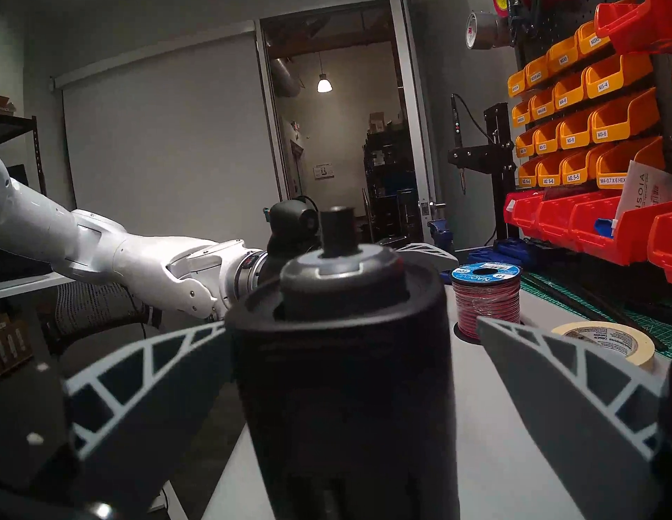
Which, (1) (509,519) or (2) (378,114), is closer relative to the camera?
(1) (509,519)

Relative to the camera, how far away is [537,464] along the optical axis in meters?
0.234

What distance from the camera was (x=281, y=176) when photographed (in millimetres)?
2454

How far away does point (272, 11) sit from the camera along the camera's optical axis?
2194 millimetres

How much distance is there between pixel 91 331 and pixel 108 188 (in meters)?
1.274

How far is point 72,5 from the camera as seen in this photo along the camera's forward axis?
2.202 meters

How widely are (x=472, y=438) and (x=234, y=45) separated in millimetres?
2754

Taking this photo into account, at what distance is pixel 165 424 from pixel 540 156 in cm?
87.0

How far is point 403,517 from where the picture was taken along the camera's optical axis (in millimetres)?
82

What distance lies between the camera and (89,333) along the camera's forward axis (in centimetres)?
175.3

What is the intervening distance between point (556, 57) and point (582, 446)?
730mm

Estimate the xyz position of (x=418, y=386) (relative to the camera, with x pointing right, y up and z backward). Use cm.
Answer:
(1.9, -2.9, -7.7)

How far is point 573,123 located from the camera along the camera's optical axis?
566mm

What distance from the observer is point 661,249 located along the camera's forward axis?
0.293m

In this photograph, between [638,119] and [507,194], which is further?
[507,194]

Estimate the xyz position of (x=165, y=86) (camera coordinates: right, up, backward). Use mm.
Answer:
(-1279, 1260, -2346)

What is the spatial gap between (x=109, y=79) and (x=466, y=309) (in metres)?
3.057

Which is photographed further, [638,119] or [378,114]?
[378,114]

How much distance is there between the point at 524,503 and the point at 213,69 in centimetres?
280.7

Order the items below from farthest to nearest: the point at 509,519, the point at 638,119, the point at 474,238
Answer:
the point at 474,238 > the point at 638,119 > the point at 509,519

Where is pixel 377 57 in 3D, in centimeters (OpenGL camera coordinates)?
(50.5, 259.2, -404.7)

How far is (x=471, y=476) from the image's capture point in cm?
24.1

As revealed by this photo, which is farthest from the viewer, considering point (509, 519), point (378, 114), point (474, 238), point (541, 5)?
point (378, 114)
